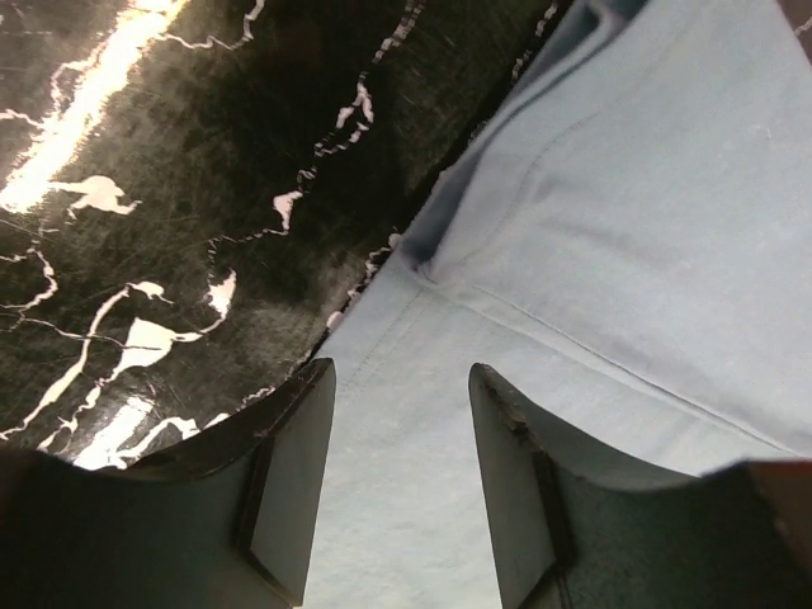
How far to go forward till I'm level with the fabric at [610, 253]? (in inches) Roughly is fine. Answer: 2 in more.
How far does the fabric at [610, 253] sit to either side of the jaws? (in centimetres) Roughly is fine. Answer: Should be 7 cm right.
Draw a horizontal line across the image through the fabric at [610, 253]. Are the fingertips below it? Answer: Yes.
